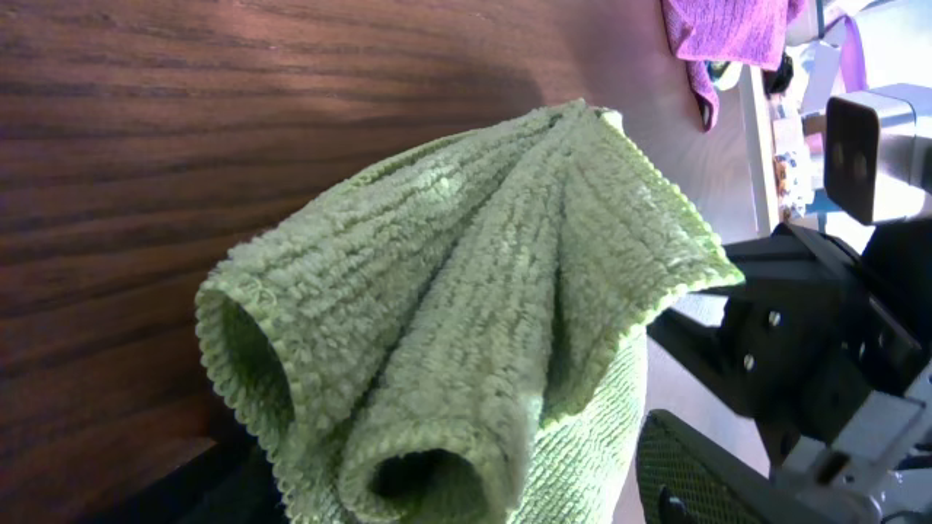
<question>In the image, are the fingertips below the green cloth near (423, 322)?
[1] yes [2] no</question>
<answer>1</answer>
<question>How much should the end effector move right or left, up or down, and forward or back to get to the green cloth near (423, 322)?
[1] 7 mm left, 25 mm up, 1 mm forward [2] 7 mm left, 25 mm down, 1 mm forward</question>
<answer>1</answer>
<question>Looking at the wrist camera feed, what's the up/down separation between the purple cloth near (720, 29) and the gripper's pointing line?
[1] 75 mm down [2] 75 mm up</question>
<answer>2</answer>
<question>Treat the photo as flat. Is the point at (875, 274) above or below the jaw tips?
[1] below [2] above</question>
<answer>2</answer>
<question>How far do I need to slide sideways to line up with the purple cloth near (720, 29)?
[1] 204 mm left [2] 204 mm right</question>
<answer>2</answer>
